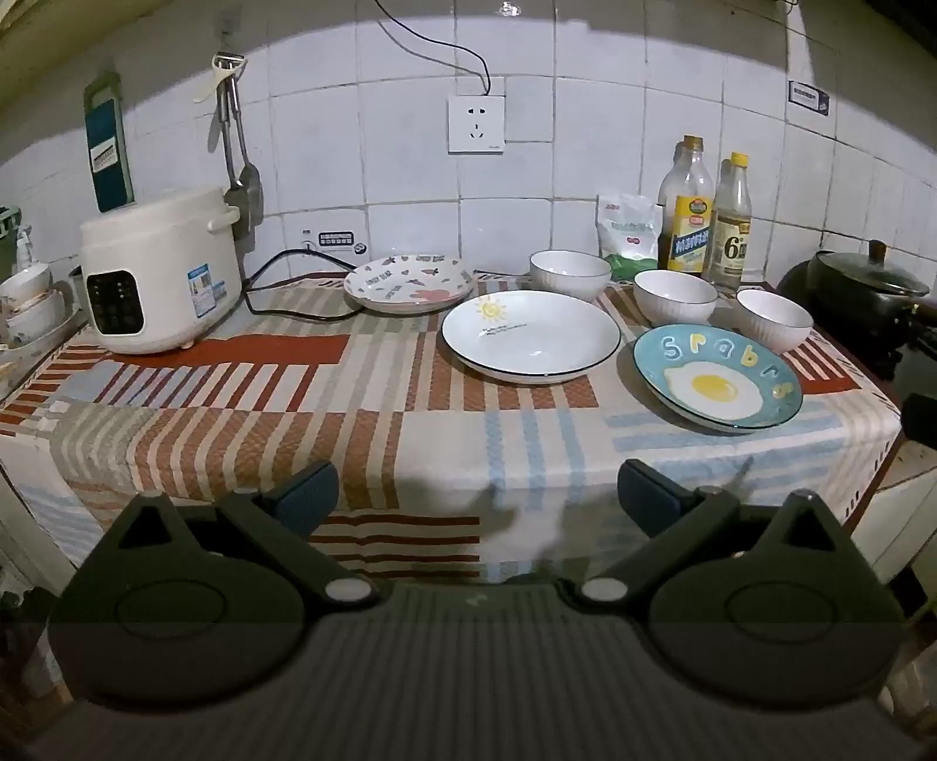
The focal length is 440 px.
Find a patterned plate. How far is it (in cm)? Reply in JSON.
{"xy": [409, 283], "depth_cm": 67.8}
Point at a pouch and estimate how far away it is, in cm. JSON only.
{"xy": [628, 232], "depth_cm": 66.8}
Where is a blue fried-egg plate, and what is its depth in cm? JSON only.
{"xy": [718, 378], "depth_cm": 43.7}
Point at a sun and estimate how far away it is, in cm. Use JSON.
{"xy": [491, 309], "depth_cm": 56.1}
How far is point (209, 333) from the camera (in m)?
0.570
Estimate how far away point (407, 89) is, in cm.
57.4
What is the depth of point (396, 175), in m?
0.646
